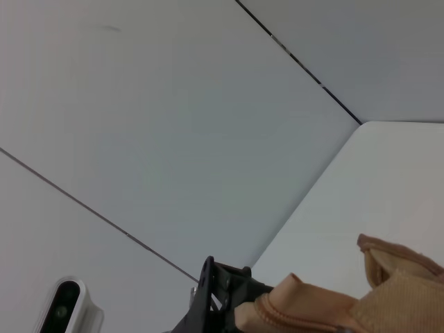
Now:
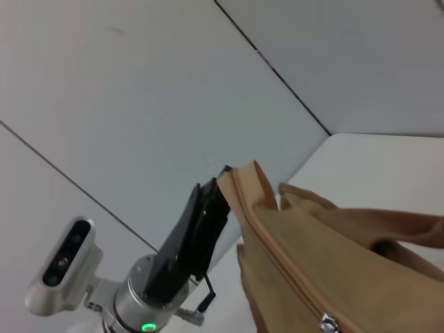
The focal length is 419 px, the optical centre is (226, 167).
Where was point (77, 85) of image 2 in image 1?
[72, 94]
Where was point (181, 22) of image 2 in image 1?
[183, 11]
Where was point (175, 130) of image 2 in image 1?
[186, 135]
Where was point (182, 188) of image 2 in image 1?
[198, 198]
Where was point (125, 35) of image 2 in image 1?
[121, 31]
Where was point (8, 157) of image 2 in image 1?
[4, 182]
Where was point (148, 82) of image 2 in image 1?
[152, 84]
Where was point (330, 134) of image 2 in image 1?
[360, 122]
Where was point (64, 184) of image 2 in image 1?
[68, 206]
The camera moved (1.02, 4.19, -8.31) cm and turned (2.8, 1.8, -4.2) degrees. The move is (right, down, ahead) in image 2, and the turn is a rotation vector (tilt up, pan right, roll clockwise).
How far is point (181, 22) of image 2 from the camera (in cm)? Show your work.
Match in image 1: (183, 11)
Lens distortion: small
Without the rotation = (183, 11) rotated by (-2.8, -1.8, 4.2) degrees = (181, 30)
Disparity in y = 30 - 22 = 8 px, too small to triangulate
Depth by eye ≈ 74.6 cm
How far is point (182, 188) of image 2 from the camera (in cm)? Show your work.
Match in image 1: (198, 198)
Lens distortion: small
Without the rotation = (198, 198) rotated by (-2.8, -1.8, 4.2) degrees = (182, 216)
Disparity in y = 216 - 188 = 28 px
Pixels from centre = 216 - 167 = 49 px
Depth = (focal length × move down - pixels from centre × move ahead) / disparity = (419 × 4.19 - 49 × (-8.31)) / 28 = (1755.61 - (-407.19)) / 28 = 2162.8 / 28 = 77.2 cm
